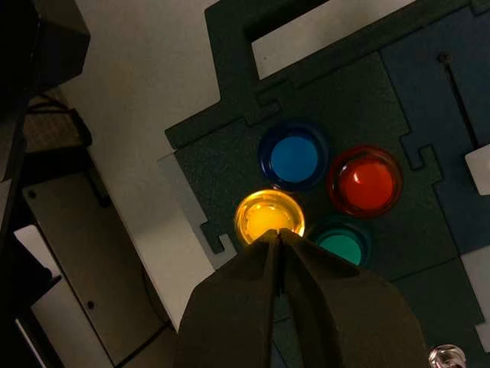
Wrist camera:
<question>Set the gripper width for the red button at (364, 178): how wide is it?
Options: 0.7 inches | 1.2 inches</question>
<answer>1.2 inches</answer>
